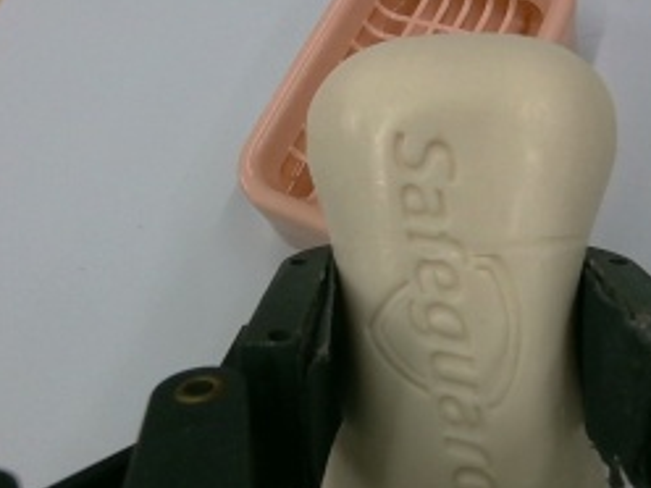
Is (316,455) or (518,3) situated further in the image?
(518,3)

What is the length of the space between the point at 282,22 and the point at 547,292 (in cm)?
22.6

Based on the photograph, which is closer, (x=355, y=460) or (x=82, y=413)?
(x=355, y=460)

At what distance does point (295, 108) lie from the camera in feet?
0.676

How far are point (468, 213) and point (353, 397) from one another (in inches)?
1.32

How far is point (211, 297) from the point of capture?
0.223m

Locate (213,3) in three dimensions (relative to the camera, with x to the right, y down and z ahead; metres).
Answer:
(-0.053, -0.117, 0.289)

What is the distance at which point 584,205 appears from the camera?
80mm

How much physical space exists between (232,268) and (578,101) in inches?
6.59

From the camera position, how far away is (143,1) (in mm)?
306

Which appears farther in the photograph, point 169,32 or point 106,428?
point 169,32

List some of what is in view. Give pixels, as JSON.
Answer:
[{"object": "pink soap dish", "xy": [429, 24]}]

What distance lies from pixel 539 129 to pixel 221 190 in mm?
181

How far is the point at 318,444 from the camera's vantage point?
7.6 cm

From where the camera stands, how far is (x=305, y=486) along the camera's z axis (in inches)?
2.94

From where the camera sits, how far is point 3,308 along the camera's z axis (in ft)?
0.839

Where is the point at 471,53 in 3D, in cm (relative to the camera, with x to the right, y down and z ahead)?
(2.1, -2.8, 8.1)

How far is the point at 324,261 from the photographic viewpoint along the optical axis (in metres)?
0.095
